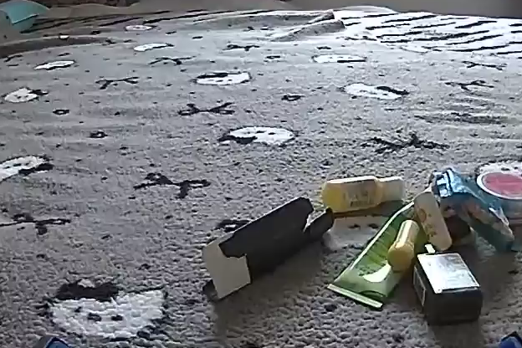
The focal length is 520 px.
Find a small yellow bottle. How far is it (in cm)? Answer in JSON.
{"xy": [363, 192], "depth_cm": 48.6}
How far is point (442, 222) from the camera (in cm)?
43.8
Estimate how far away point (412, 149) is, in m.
0.619
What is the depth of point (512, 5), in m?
1.776
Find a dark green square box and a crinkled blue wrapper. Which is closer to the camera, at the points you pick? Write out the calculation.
Dark green square box: pixel (447, 289), depth ≈ 35.0 cm
Crinkled blue wrapper: pixel (472, 207), depth ≈ 42.0 cm
Depths: 35.0 < 42.0
Closer: dark green square box
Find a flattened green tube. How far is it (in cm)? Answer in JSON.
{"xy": [371, 262], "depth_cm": 41.5}
